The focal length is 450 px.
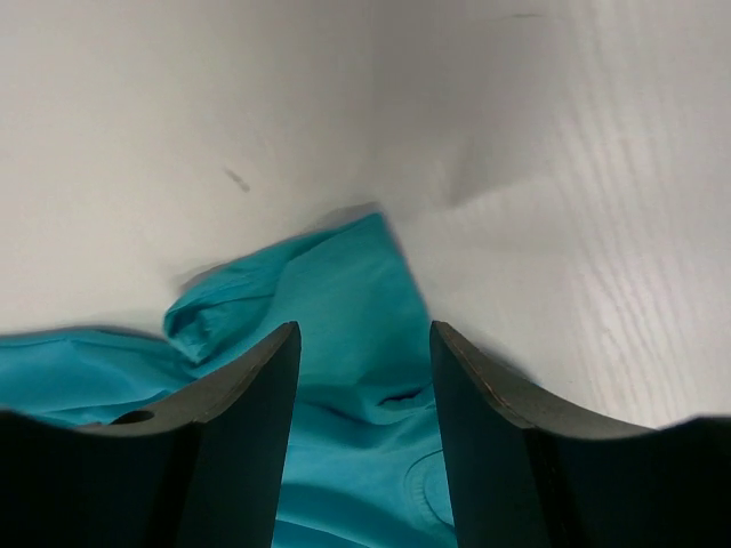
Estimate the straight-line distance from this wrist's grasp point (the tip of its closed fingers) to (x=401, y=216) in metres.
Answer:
0.054

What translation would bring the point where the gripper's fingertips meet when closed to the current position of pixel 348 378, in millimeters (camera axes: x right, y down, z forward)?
(-8, 36, 95)

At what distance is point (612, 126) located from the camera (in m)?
0.140

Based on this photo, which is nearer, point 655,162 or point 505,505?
point 505,505

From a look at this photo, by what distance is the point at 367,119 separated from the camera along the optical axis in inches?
6.16

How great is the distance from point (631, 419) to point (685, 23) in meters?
0.182

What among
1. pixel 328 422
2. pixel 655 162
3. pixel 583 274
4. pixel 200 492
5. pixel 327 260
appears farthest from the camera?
pixel 328 422

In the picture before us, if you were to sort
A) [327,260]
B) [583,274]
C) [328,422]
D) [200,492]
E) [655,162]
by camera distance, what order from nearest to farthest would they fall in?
[200,492], [655,162], [583,274], [327,260], [328,422]

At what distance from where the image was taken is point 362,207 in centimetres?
17.9

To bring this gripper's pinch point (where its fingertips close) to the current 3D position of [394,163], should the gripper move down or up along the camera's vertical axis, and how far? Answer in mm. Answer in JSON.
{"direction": "up", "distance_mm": 61}

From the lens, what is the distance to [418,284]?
198 millimetres

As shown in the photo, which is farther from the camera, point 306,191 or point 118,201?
point 118,201

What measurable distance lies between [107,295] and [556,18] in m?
0.256

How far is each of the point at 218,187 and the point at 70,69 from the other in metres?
0.069

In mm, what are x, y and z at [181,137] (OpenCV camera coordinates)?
(-75, -57, 178)

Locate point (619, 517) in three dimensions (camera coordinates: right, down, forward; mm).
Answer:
(25, 23, 43)

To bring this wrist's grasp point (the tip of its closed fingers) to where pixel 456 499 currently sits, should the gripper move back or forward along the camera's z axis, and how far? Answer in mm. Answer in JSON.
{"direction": "back", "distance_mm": 46}

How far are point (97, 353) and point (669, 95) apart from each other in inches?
12.53

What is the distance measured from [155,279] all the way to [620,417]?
0.253 meters

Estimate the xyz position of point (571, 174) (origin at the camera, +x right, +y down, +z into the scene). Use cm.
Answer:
(7.1, -3.7, 15.3)

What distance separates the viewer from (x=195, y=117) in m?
0.171

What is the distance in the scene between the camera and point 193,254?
8.59 inches

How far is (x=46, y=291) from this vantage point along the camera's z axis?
0.268 m

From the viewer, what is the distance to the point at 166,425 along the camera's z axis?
0.066m

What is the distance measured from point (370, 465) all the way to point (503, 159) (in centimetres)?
22.8

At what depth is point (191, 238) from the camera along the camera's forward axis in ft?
0.695

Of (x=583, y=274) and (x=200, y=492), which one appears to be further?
(x=583, y=274)
